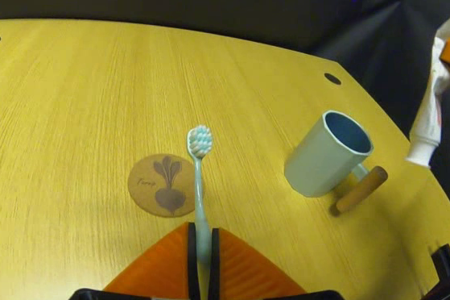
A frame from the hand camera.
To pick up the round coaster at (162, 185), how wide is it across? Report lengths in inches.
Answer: 2.7 in.
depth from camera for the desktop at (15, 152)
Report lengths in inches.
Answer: 8.9 in.
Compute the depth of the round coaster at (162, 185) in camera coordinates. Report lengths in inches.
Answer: 10.2 in.
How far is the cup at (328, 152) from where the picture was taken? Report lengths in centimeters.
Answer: 25.7 cm.
